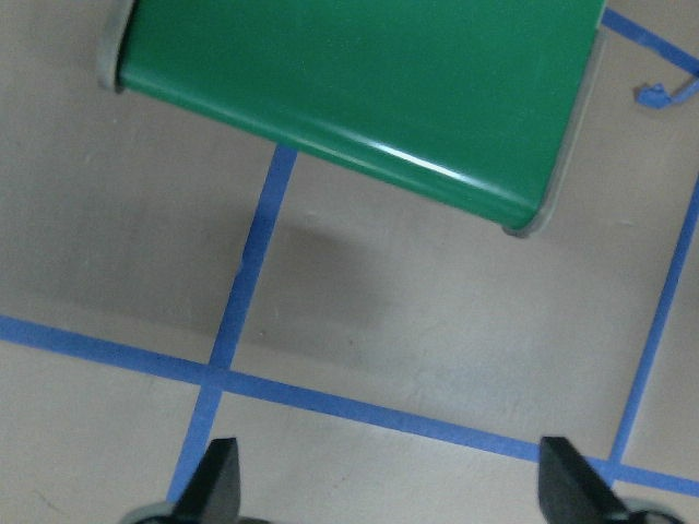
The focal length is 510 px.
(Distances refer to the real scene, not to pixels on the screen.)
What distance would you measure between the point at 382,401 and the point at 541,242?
0.120m

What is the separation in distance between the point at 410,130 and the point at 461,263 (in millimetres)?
106

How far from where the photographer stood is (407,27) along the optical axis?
169 mm

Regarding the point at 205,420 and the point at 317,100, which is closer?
the point at 317,100

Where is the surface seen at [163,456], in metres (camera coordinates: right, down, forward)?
(-0.086, 0.088, 0.227)

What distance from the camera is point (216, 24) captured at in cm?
15.3

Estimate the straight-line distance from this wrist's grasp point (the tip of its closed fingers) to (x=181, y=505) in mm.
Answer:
70

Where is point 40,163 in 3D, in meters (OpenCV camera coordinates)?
(-0.128, -0.040, 0.205)

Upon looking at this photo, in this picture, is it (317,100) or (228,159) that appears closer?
(317,100)

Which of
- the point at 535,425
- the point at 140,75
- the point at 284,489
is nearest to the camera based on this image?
the point at 140,75

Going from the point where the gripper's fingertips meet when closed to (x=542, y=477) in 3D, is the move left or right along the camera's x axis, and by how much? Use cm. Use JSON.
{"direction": "right", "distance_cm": 4.2}

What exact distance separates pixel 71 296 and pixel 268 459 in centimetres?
11.5

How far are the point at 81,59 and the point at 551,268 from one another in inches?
9.70

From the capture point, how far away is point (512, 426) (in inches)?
10.97

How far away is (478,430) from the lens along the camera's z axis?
27.3 cm

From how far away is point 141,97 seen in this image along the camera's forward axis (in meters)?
0.212

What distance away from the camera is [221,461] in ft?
0.426

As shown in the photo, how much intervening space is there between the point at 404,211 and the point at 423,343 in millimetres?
68

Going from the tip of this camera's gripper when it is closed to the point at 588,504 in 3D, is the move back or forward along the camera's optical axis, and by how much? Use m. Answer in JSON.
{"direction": "back", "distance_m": 0.046}

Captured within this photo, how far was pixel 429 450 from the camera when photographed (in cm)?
26.5

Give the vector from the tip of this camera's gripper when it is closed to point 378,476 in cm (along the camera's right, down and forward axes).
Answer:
(0.1, 5.1, 9.8)

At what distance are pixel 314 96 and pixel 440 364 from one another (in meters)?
0.157

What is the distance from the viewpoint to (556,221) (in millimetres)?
276

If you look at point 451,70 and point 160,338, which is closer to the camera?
point 451,70

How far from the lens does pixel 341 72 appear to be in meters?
0.164

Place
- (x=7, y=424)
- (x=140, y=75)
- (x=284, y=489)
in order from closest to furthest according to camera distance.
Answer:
(x=140, y=75) → (x=7, y=424) → (x=284, y=489)

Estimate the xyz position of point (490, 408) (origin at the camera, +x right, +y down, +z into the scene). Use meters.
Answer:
(0.074, 0.080, 0.274)
